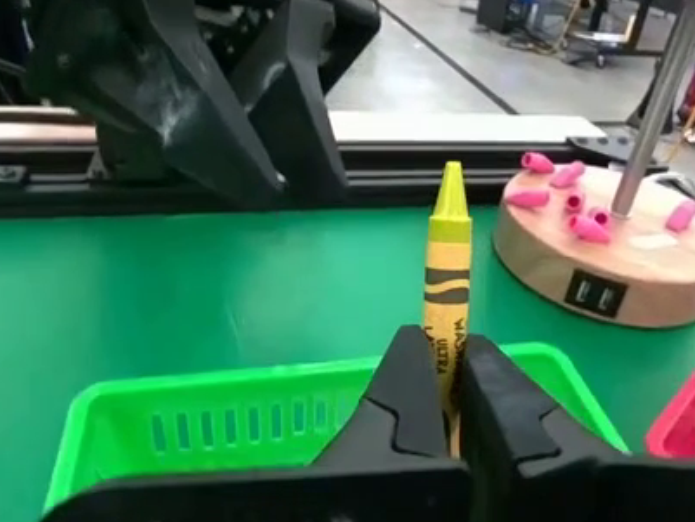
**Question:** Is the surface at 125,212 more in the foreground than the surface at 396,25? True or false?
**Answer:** True.

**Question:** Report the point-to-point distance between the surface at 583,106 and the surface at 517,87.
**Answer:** 1.3 feet.

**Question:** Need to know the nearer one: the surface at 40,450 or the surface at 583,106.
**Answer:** The surface at 40,450.

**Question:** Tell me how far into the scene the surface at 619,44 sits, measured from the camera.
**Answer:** 12.0 feet.

